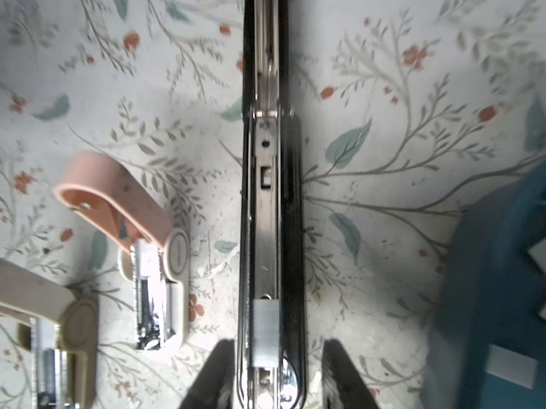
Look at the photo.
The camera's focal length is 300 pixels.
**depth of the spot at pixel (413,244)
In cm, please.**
15.8

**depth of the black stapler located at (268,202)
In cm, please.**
14.3

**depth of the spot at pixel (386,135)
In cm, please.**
16.2

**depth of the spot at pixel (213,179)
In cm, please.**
17.7

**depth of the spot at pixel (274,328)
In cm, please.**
13.6

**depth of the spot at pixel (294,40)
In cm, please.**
17.2

